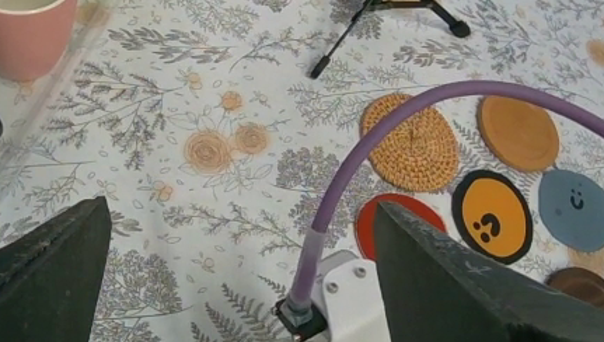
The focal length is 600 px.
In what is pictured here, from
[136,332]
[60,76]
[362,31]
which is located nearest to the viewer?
[136,332]

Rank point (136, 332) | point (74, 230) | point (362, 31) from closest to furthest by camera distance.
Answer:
1. point (74, 230)
2. point (136, 332)
3. point (362, 31)

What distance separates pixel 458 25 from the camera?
63.8 cm

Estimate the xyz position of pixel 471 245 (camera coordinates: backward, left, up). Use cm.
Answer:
(-54.6, -14.7, -6.5)

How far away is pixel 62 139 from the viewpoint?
454 millimetres

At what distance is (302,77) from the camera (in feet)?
1.835

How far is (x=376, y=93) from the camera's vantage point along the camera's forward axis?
1.908 feet

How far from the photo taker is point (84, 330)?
4.88 inches

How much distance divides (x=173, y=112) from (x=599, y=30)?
1.755 ft

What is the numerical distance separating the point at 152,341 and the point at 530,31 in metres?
0.533

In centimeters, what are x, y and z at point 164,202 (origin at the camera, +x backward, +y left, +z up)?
(-46.4, 10.8, -2.4)

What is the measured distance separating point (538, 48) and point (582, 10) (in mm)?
108

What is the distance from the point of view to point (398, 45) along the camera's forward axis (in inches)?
24.34

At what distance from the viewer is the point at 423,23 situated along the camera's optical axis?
64.4 centimetres

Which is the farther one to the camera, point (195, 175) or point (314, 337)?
point (195, 175)

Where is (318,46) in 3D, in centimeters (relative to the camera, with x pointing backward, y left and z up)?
(-58.1, -1.5, 12.0)

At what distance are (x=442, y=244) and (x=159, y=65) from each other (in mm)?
438

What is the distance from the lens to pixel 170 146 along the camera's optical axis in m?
0.485

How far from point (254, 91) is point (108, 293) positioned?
215 mm

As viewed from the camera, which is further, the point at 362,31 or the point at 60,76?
the point at 362,31

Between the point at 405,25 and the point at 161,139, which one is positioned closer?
the point at 161,139

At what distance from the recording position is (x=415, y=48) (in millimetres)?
624

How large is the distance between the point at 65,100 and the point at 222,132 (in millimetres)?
131
